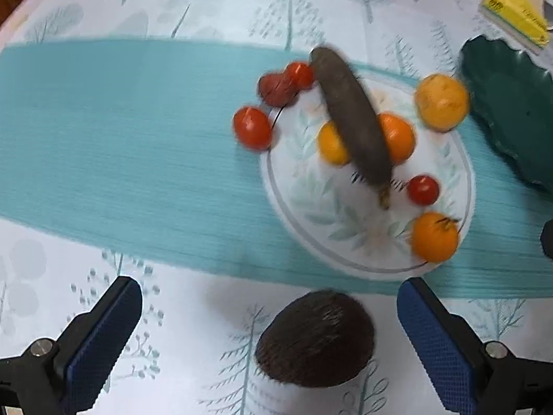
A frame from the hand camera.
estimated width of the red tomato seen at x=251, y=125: 0.03 m
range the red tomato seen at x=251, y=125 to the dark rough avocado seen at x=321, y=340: 0.16 m
